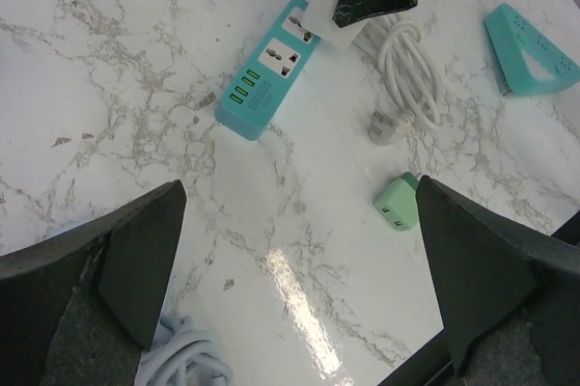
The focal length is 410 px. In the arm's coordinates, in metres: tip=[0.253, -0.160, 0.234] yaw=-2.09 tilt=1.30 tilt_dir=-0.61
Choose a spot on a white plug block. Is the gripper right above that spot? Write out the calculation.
White plug block: at (316, 22)
Where the gripper would land: (222, 261)
Error right in the picture ≈ 0.064 m
Error up in the picture ≈ 0.209 m
Picture right, in the arm's axes = (cos(yaw), sin(yaw)) = (cos(-2.09), sin(-2.09)) = (-0.496, -0.868)
Picture up, in the arm's axes = (-sin(yaw), cos(yaw)) = (0.868, -0.496)
Move = error right × picture right + error up × picture up = 0.064 × (-0.496, -0.868) + 0.209 × (0.868, -0.496) = (0.150, -0.159) m
Target = tip + move = (0.253, -0.160) + (0.150, -0.159) = (0.403, -0.319) m
Length of the move = √(0.150² + (-0.159)²) = 0.219 m
Lined up (within 0.02 m)? 0.219 ≥ 0.02, so no
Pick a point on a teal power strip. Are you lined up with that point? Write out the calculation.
Teal power strip: at (250, 101)
Where the gripper would land: (222, 261)
Error right in the picture ≈ 0.011 m
Error up in the picture ≈ 0.136 m
Picture right, in the arm's axes = (cos(yaw), sin(yaw)) = (cos(-2.09), sin(-2.09)) = (-0.496, -0.868)
Picture up, in the arm's axes = (-sin(yaw), cos(yaw)) = (0.868, -0.496)
Move = error right × picture right + error up × picture up = 0.011 × (-0.496, -0.868) + 0.136 × (0.868, -0.496) = (0.113, -0.077) m
Target = tip + move = (0.253, -0.160) + (0.113, -0.077) = (0.366, -0.237) m
Length of the move = √(0.113² + (-0.077)²) = 0.137 m
Lined up (within 0.02 m)? 0.137 ≥ 0.02, so no
